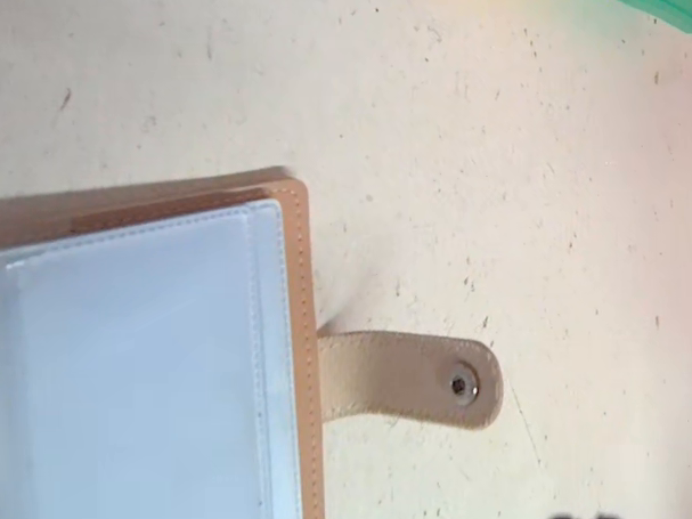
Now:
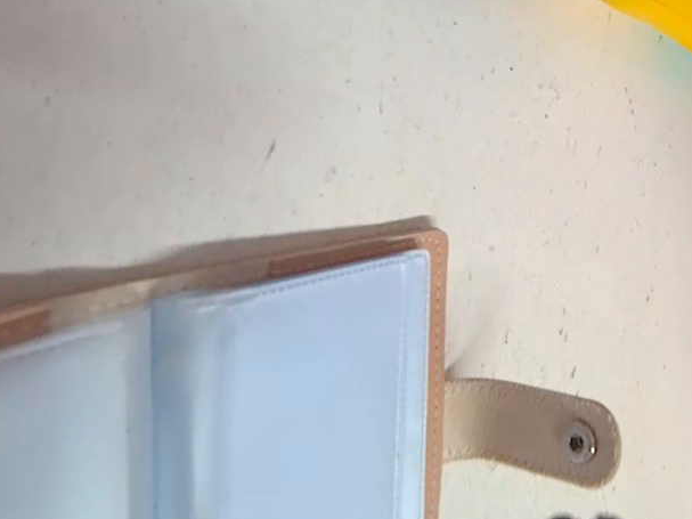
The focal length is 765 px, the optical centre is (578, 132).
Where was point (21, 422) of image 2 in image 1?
out of view
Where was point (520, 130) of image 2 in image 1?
[395, 75]
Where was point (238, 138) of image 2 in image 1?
[21, 87]
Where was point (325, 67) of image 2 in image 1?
[131, 10]
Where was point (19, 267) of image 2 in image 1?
out of view
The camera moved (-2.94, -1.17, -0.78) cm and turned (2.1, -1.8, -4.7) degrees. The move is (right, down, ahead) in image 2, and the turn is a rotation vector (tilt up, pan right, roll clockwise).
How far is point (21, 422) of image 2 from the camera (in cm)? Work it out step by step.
In image 1: out of view, so can't triangulate
Estimated depth ~ 10.8 cm
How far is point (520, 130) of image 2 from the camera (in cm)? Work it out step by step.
In image 1: (395, 75)
Lens distortion: small
Without the rotation = (395, 75) rotated by (-2.1, 1.8, 4.7) degrees = (425, 90)
Parallax in x = 425 - 520 = -95 px
Pixels from centre = 425 - 578 = -153 px
Depth = (focal length * move right - pixels from centre * move ahead) / parallax = (765 * (-2.94) - (-153) * (-0.78)) / (-95) = (-2249.1 - 119.34) / (-95) = -2368.44 / (-95) = 24.9 cm
